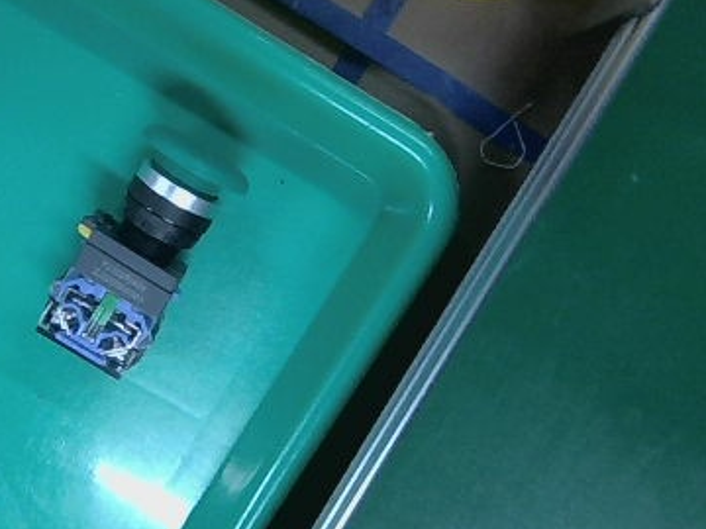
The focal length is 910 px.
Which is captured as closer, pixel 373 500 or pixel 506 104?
pixel 373 500

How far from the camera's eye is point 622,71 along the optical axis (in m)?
0.250

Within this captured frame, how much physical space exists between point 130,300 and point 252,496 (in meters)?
0.080

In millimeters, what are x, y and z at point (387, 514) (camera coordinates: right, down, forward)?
(10, 72, 264)

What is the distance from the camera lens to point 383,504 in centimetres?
26.3

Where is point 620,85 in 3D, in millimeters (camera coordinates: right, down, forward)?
(70, -47, 249)

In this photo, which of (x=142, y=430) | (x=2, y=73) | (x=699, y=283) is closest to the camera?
(x=699, y=283)

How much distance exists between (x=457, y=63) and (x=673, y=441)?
0.138m

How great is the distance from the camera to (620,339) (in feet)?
0.858

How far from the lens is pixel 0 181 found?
0.303 m

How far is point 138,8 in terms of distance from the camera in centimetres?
28.2

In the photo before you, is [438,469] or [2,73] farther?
[2,73]

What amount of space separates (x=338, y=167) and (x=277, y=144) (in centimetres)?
2.2

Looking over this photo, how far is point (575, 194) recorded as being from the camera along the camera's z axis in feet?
0.834

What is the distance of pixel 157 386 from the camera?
31.9 centimetres

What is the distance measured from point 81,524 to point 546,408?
0.174 meters

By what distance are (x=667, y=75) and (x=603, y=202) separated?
0.037 m

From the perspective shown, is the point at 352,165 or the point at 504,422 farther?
the point at 352,165

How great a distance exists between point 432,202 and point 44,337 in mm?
142

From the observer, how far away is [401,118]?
0.289 m

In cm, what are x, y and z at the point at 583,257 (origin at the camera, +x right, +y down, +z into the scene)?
(6.2, -0.2, 25.7)

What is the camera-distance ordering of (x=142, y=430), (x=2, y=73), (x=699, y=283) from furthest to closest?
1. (x=142, y=430)
2. (x=2, y=73)
3. (x=699, y=283)

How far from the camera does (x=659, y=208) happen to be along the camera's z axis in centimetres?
25.7
